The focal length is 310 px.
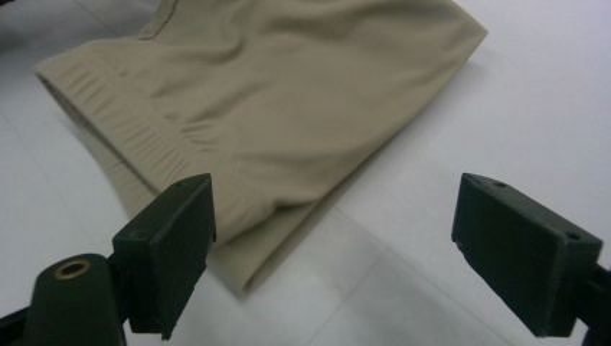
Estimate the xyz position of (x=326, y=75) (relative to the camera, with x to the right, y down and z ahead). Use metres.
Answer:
(0.011, -0.052, 0.167)

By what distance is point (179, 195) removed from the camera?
0.260ft

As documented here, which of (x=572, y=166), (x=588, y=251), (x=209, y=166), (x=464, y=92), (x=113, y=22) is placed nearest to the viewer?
(x=588, y=251)

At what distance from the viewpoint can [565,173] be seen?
0.483ft

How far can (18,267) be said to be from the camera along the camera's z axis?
0.487 ft

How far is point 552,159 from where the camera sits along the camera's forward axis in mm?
152

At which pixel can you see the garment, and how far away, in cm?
(260, 114), 16.0 cm

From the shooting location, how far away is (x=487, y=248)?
8.1 centimetres

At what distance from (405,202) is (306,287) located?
60 mm

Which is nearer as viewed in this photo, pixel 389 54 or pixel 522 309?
pixel 522 309

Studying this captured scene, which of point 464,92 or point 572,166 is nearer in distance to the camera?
point 572,166

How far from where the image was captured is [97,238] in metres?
0.152

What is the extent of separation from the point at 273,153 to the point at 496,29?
0.173 m

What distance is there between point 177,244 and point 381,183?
0.349 feet

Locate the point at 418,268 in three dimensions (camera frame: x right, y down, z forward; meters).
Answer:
(0.048, 0.041, 0.132)

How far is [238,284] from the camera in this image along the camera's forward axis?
122 mm

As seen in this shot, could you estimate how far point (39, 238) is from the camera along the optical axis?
155mm
